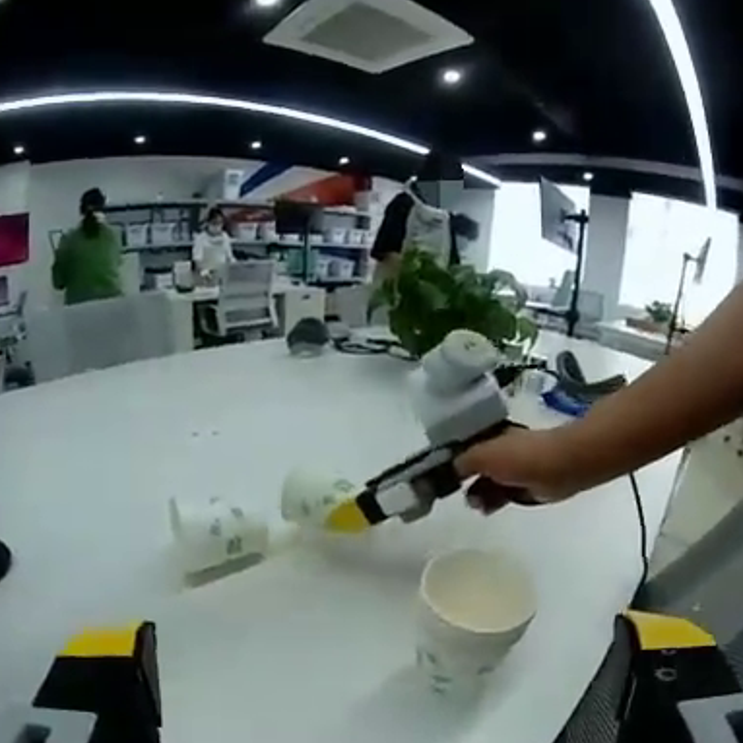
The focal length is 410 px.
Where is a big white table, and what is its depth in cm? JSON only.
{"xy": [121, 491], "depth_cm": 44.1}
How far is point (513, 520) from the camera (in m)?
0.462
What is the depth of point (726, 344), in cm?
19.7
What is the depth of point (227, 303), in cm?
280.2
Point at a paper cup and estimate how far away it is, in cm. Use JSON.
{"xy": [220, 532], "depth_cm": 32.7}
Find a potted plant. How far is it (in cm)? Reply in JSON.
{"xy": [447, 301], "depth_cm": 81.4}
